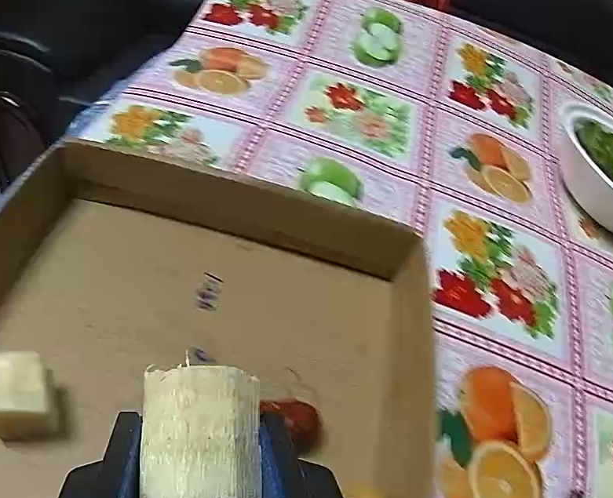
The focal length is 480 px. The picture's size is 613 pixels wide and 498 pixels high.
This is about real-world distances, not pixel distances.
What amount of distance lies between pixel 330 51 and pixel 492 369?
320mm

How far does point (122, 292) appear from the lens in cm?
22.1

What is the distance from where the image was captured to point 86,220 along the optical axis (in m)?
0.248

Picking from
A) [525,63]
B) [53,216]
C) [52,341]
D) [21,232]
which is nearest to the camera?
[52,341]

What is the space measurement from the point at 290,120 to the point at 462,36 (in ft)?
0.818

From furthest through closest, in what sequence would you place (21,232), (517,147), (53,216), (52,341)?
(517,147) > (53,216) > (21,232) > (52,341)

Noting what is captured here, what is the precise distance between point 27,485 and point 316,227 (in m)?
0.184

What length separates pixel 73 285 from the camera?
0.217 m

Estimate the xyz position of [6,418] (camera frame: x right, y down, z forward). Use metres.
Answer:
(-0.108, 0.061, 0.144)

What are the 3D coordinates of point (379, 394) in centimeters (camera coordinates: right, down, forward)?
(3.6, 6.7, 21.8)

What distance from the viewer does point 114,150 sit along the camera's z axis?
0.237 meters

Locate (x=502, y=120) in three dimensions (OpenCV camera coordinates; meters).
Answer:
(0.194, -0.125, 0.432)

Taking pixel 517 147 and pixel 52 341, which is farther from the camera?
pixel 517 147

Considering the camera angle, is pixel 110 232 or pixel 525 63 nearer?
pixel 110 232

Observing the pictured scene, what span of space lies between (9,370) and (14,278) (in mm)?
75

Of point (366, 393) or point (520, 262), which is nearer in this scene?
point (366, 393)

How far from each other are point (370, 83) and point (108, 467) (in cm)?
40.1

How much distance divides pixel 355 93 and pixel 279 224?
20.4 centimetres

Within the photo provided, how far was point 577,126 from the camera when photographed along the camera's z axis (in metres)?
0.376

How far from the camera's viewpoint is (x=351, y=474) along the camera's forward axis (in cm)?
18.8

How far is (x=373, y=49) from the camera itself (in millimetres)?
442

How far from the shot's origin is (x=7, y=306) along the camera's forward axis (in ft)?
0.652

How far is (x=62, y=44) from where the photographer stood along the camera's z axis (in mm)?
1005
